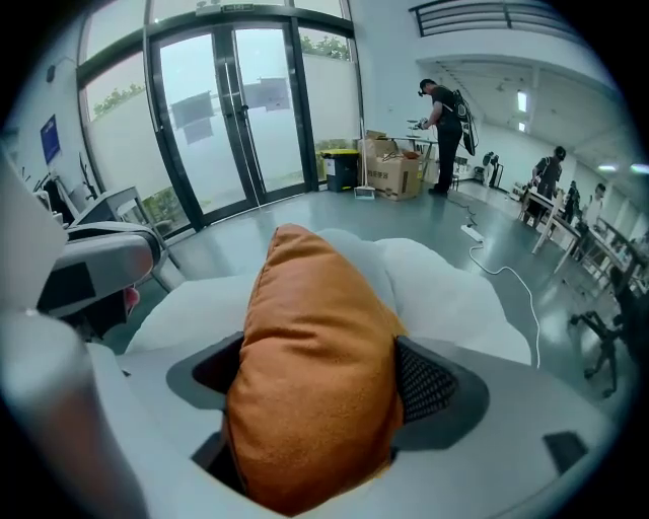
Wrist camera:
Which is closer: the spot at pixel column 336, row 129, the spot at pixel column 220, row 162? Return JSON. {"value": "spot at pixel column 220, row 162"}
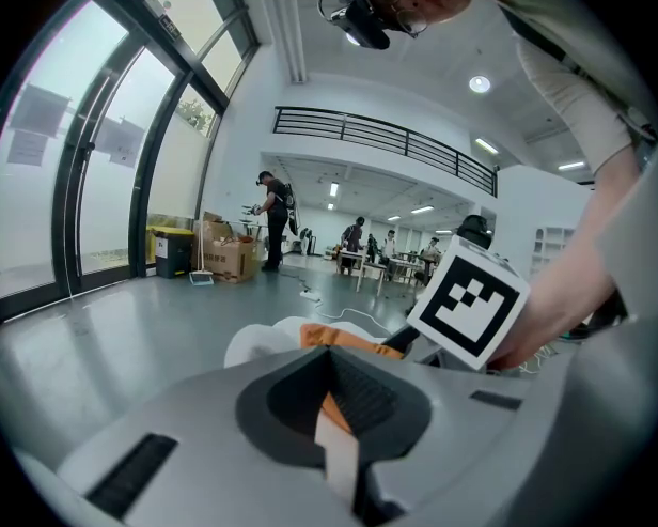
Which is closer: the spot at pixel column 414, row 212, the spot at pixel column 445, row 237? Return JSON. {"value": "spot at pixel column 414, row 212"}
